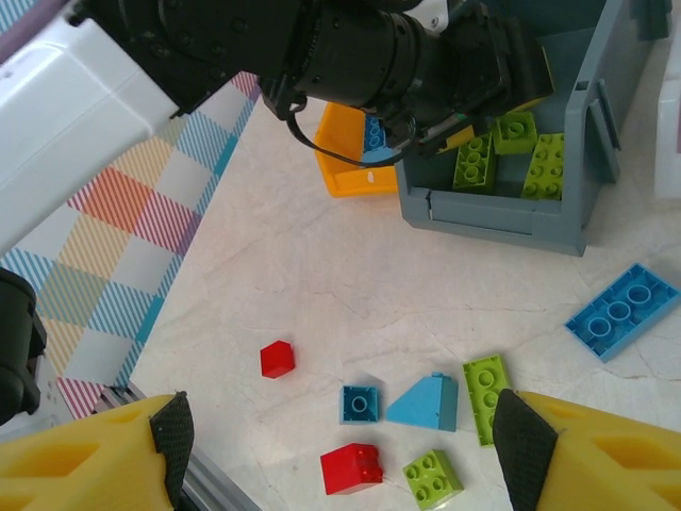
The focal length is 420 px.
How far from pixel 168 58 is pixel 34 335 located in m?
0.234

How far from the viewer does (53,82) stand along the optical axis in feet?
0.553

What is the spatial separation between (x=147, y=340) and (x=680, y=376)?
2.278 feet

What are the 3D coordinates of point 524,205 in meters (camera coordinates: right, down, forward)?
(0.138, -0.037, 0.305)

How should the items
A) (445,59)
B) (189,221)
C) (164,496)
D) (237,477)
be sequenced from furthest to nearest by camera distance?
(189,221) > (237,477) > (445,59) > (164,496)

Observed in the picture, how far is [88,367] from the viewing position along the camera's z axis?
71.1 cm

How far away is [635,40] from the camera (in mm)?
308

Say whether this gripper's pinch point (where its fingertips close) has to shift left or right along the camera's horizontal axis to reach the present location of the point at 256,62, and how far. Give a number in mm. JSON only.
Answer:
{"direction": "left", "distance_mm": 37}

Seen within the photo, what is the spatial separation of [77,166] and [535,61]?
0.272m

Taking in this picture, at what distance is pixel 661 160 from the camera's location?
270 millimetres

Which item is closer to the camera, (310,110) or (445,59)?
(445,59)

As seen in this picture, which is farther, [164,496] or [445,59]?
[445,59]

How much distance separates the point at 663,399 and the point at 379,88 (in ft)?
0.856

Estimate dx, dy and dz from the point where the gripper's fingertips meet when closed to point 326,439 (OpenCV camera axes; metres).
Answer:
(-0.011, 0.143, 0.314)

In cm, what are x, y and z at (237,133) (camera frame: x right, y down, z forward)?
(-19.9, -25.2, 85.1)

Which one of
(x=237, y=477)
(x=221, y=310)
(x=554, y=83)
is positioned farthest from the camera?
(x=221, y=310)

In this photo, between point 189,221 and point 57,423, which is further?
point 189,221

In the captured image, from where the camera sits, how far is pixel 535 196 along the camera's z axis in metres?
0.343

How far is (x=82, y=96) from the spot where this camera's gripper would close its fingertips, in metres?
0.170

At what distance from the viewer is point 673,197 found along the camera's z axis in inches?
10.94

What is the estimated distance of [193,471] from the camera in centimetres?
50.9

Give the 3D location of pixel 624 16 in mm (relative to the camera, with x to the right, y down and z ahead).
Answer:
(188, -156, 270)

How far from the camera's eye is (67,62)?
0.541 feet

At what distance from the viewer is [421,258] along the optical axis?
41.8cm

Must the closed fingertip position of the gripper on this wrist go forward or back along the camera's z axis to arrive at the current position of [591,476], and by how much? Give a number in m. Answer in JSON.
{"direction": "back", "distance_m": 0.034}

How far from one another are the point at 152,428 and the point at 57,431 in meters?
0.015

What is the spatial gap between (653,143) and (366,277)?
0.901 feet
